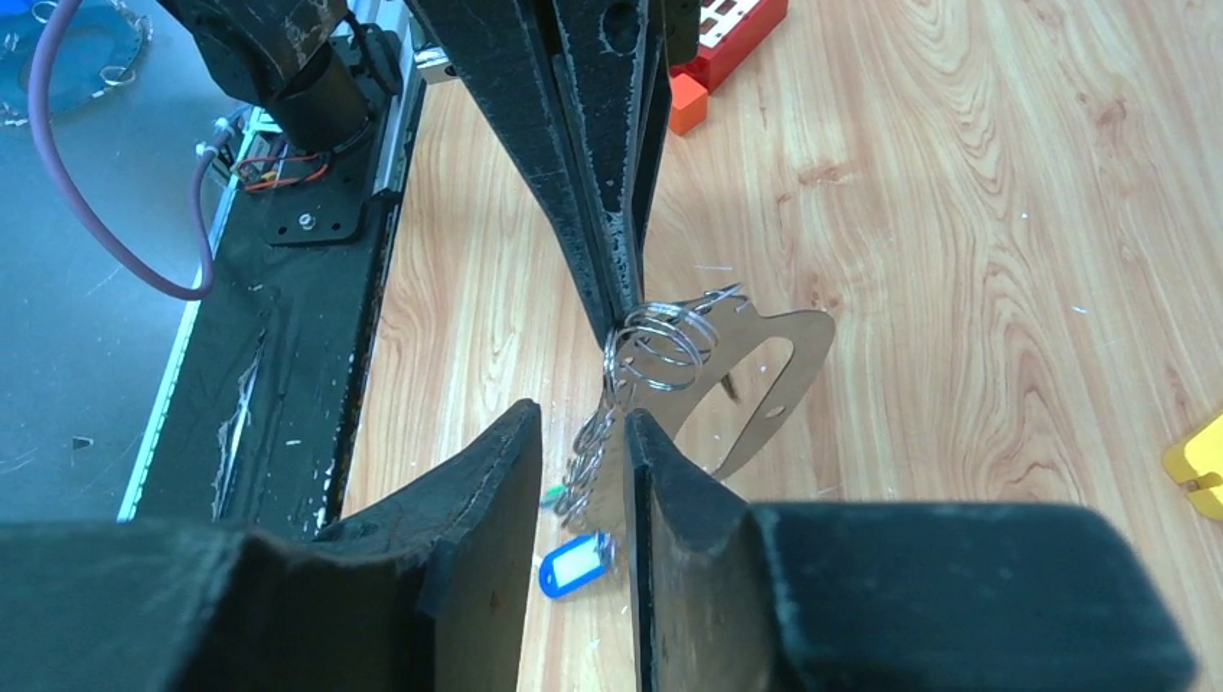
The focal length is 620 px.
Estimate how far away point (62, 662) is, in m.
0.030
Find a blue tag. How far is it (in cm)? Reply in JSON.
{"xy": [574, 564], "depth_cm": 30.9}
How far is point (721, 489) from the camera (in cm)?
9.2
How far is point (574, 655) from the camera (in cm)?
30.1
